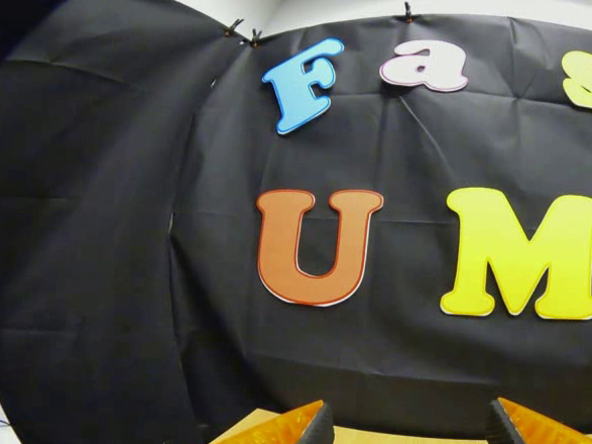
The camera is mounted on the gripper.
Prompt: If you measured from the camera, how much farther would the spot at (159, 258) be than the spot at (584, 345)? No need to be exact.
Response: About 0.45 m

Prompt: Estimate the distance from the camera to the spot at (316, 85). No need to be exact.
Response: About 0.81 m

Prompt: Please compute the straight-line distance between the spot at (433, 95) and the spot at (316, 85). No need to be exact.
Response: About 0.32 m

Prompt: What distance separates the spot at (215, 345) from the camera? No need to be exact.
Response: About 0.75 m

